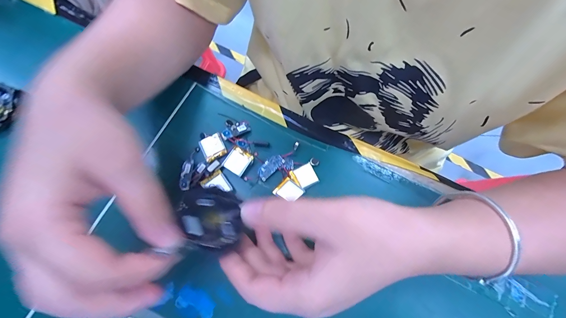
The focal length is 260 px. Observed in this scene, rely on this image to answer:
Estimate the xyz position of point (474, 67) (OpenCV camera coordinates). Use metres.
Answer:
(0.136, -0.065, 0.184)

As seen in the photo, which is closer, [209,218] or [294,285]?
[294,285]

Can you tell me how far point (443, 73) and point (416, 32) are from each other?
37 millimetres

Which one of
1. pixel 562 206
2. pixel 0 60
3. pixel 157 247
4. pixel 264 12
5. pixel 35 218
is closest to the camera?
pixel 35 218

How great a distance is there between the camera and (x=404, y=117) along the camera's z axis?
242mm

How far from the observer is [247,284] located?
0.549 ft

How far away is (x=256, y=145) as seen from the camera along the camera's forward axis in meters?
0.260

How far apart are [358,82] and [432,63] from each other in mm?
62

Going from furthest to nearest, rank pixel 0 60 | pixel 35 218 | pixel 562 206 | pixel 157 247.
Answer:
pixel 0 60 > pixel 562 206 > pixel 157 247 > pixel 35 218

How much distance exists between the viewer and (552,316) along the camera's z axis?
0.699 ft

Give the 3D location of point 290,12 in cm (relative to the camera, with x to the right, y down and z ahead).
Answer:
(0.6, -12.1, 21.4)

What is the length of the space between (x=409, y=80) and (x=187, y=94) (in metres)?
0.215

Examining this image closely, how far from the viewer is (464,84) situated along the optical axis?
0.196m

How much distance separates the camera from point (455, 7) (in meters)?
0.172

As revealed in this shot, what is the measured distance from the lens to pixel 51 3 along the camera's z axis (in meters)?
0.306

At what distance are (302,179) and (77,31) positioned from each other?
31.8 centimetres

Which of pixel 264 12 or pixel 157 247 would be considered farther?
pixel 264 12

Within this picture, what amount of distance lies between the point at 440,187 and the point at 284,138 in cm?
15.6

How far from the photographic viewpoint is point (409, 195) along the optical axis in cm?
24.6

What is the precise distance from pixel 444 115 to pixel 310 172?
12.6cm

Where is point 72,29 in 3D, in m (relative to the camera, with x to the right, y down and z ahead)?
(-0.246, -0.152, 0.304)

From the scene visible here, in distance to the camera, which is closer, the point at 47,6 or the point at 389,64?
the point at 389,64

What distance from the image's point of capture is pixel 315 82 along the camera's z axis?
258mm
